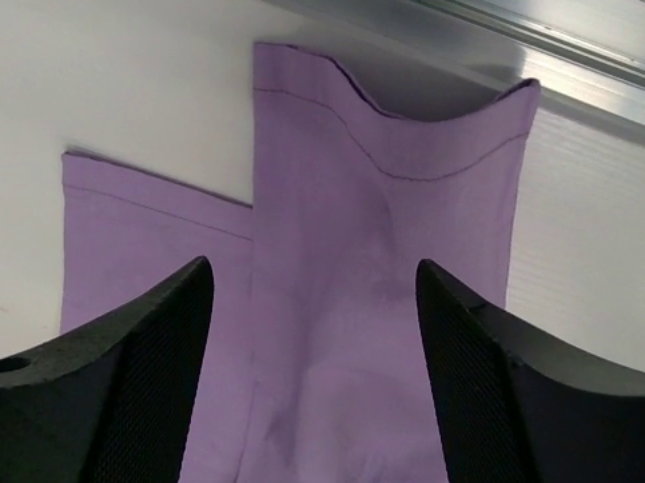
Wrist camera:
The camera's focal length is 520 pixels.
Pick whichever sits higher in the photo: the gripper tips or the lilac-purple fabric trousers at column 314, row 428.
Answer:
The gripper tips.
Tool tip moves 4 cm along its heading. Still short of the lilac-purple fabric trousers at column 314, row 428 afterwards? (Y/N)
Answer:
N.
